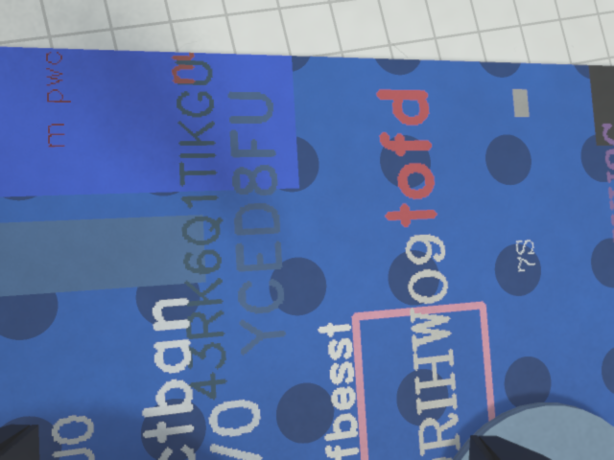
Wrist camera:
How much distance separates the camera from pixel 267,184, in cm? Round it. Maybe 15 centimeters.
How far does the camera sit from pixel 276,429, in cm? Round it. Somewhere near 15 centimeters.
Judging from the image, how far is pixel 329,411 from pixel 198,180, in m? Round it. The distance is about 0.10 meters.
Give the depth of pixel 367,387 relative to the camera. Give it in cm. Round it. It's roughly 16 centimeters from the lens.
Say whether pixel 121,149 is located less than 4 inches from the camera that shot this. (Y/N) N.
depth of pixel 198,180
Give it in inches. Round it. I'd estimate 6 inches.
